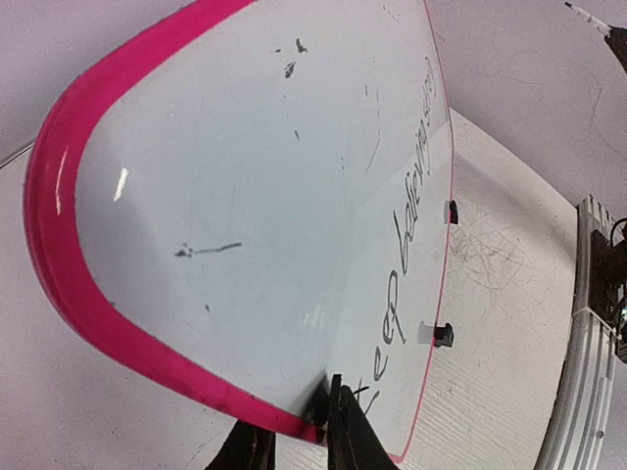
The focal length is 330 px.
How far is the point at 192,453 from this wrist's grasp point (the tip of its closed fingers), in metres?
0.185

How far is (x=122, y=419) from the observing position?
20.6 cm

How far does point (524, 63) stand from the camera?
0.469m

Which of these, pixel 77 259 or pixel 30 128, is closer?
pixel 77 259

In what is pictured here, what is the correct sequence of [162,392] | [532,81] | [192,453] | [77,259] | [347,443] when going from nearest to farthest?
[77,259] < [347,443] < [192,453] < [162,392] < [532,81]

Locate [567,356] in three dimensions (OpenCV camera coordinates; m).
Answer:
(0.345, 0.168, 0.322)

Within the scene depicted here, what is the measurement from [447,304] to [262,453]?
312 mm

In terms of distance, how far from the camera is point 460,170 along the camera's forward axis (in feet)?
1.543

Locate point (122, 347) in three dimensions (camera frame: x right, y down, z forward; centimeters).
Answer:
(-2.7, 1.8, 4.3)

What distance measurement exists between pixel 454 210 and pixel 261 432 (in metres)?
0.371

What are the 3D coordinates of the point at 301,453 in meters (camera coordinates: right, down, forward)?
(-0.003, 0.177, 0.223)

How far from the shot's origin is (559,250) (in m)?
0.431

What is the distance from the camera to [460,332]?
1.031 ft

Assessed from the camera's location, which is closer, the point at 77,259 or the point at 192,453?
the point at 77,259

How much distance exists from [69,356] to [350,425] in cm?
26.6

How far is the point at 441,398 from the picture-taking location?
0.887 ft

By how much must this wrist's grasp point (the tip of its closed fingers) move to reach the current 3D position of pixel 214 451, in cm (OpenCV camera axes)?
(-7.0, 11.9, 11.7)

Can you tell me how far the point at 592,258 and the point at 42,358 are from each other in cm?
75.5

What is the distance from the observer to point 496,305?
0.343 m

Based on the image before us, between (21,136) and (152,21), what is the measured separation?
10.09 inches

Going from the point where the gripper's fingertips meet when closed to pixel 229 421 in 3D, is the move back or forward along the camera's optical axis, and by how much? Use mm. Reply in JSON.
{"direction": "forward", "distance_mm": 133}

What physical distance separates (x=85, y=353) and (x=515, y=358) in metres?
0.434

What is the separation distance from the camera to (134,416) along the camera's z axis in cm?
21.0

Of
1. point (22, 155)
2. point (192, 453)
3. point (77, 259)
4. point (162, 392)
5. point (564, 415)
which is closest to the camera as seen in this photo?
point (77, 259)

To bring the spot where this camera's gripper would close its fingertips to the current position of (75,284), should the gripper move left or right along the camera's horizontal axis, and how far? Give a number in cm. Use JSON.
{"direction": "left", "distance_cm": 3.1}

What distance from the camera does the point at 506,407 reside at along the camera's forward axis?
27.2 centimetres

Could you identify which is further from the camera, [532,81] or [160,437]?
[532,81]
